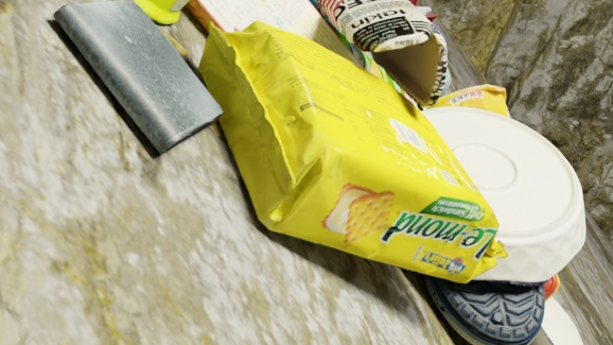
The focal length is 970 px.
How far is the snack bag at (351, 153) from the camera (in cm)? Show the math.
Endpoints: (210, 29), (504, 256)
Actual size ≈ 26.6 cm
Size in pixels = √((504 - 210)² + (256 - 29)²) = 371 px
Distance = focal length · actual size / size in pixels = 970 · 26.6 / 371 = 69.5 cm
